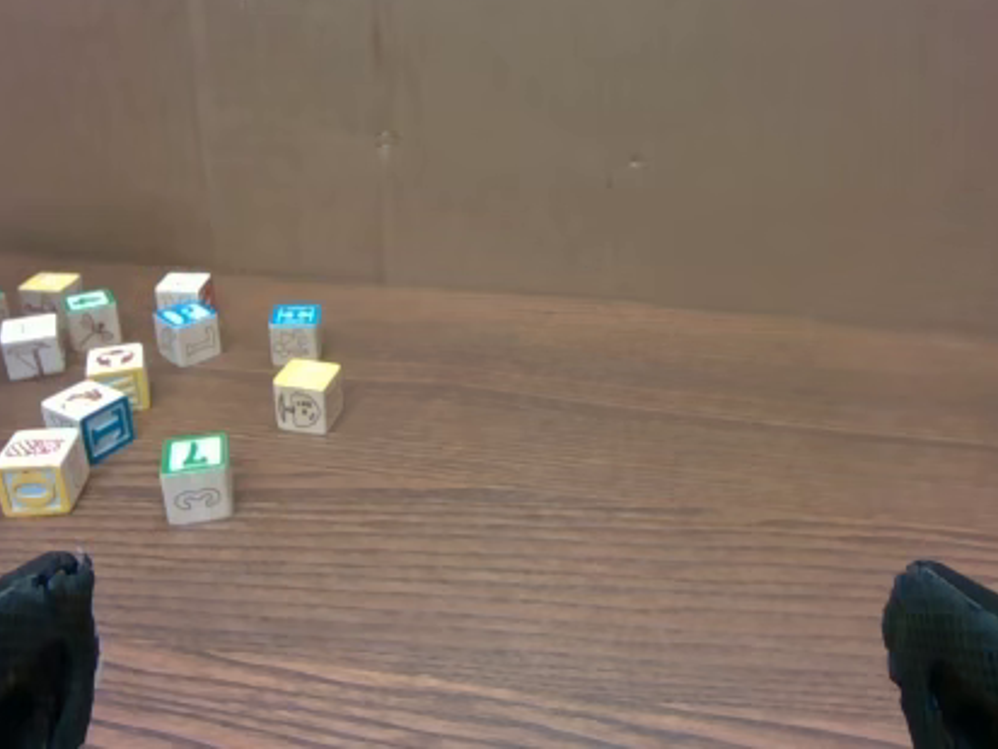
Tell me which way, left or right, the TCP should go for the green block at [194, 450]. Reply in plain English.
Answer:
Left, I think.
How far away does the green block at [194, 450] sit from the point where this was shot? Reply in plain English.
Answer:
I'd estimate 0.379 m.
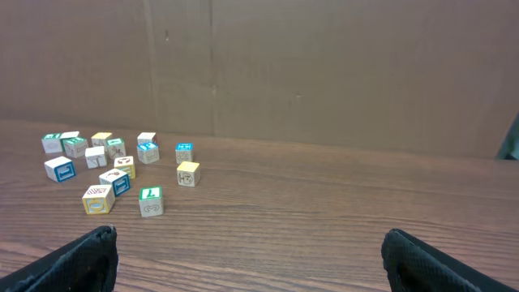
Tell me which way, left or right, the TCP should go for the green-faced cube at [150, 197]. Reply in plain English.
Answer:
Left, I think.
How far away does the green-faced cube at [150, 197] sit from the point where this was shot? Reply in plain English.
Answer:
I'd estimate 0.368 m.
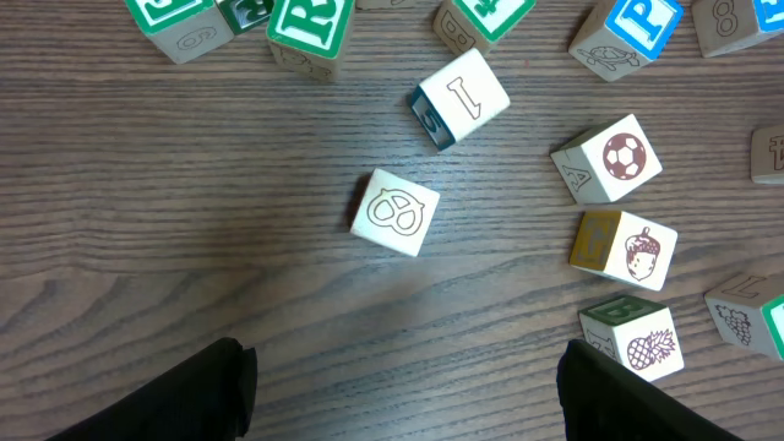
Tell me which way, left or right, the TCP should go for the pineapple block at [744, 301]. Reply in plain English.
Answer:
Right, I think.
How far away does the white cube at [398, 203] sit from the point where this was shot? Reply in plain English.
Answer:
I'd estimate 0.164 m.
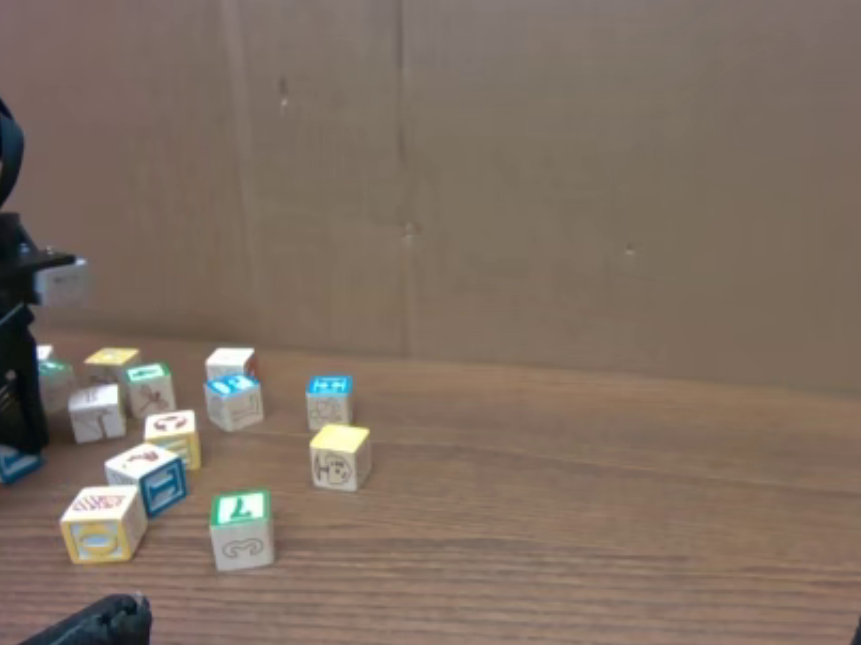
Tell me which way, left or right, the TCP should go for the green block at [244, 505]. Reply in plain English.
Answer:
Left, I think.
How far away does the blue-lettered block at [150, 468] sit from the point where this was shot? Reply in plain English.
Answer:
I'd estimate 0.408 m.
